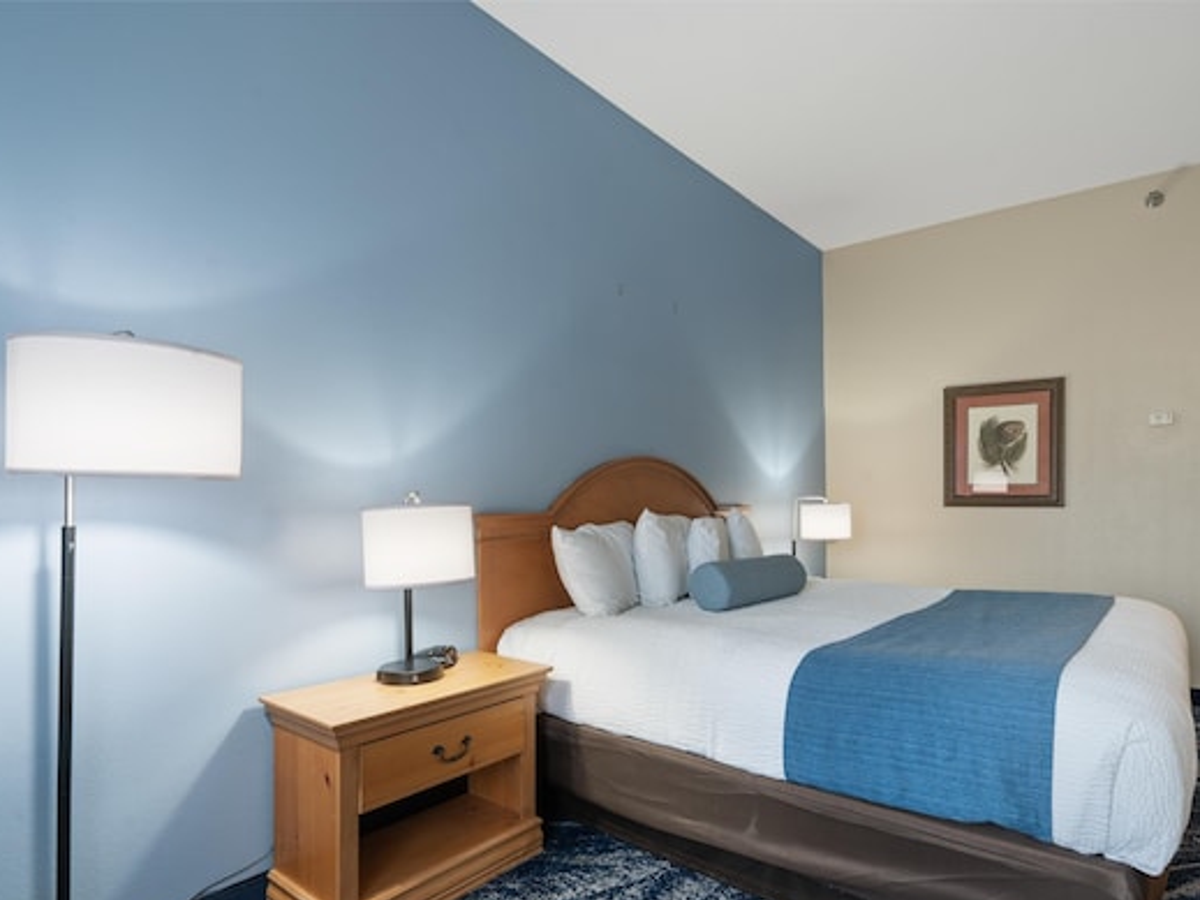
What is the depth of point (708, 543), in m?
3.108
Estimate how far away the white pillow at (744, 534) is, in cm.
347.0
